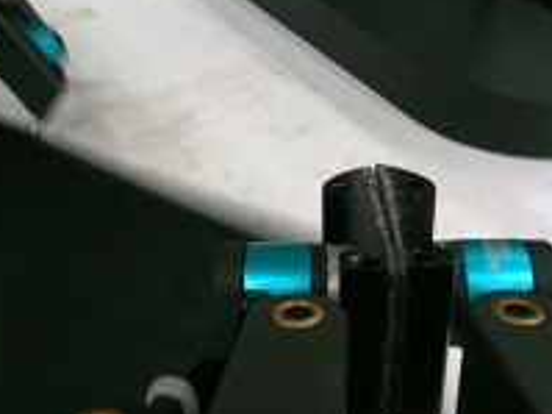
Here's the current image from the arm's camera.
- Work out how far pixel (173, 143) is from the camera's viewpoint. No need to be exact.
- It's about 28 cm away.
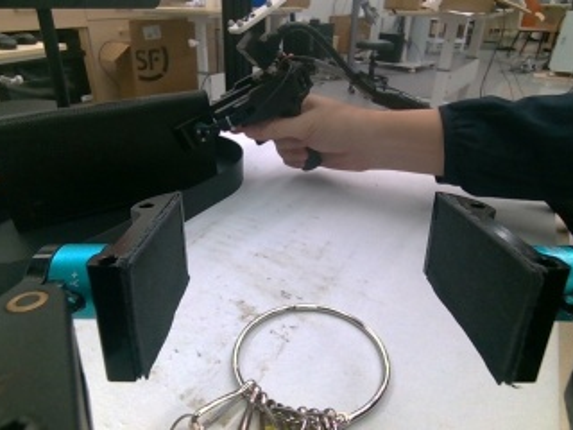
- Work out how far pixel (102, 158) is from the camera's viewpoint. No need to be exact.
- It's about 35 cm away.
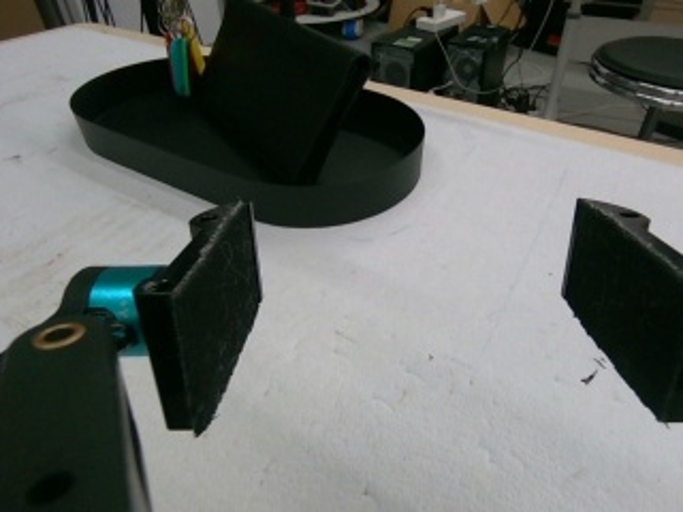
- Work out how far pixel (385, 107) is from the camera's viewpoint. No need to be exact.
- It's about 36 cm away.
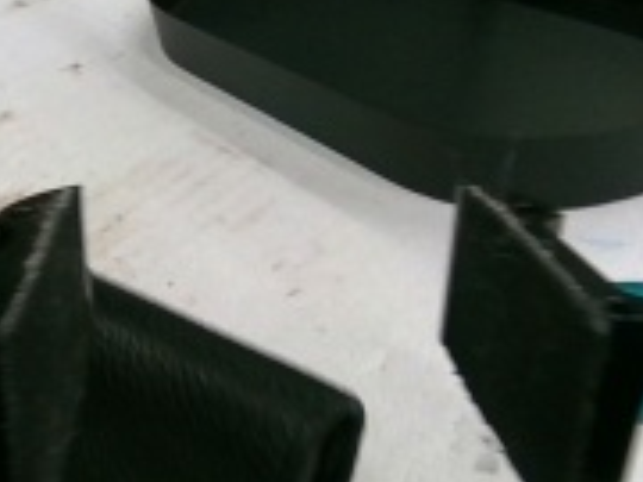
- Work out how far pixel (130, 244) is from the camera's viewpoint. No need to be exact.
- It's about 29 cm away.
